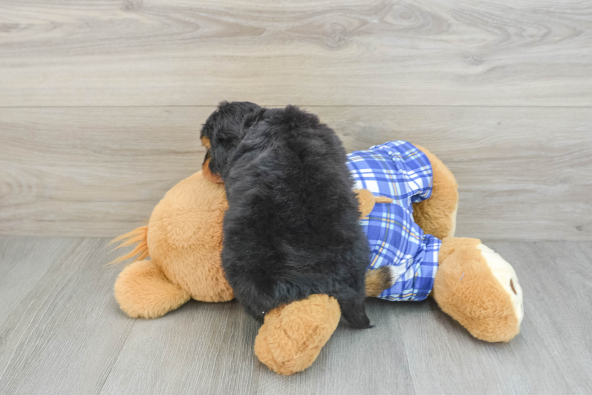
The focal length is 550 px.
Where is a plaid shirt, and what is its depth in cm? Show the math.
Pixel: (398, 216)
Edge pixels: (385, 143), (414, 299)
Apparent size = √((414 − 385)² + (299 − 143)²) = 159 px
Actual size ≈ 17.1 cm
Distance = focal length × actual size / apparent size = 550 × 17.1 / 159 = 59.2 cm
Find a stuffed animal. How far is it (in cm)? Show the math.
Pixel: (391, 265)
Edge pixels: (116, 259), (496, 253)
Apparent size = √((496 − 116)² + (259 − 253)²) = 380 px
Actual size ≈ 40.7 cm
Distance = focal length × actual size / apparent size = 550 × 40.7 / 380 = 58.9 cm
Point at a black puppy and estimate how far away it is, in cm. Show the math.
Pixel: (286, 208)
Edge pixels: (244, 101), (356, 326)
Apparent size = √((356 − 244)² + (326 − 101)²) = 251 px
Actual size ≈ 23.0 cm
Distance = focal length × actual size / apparent size = 550 × 23.0 / 251 = 50.4 cm
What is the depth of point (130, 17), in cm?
64.2
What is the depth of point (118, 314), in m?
0.608
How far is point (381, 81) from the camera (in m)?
0.654
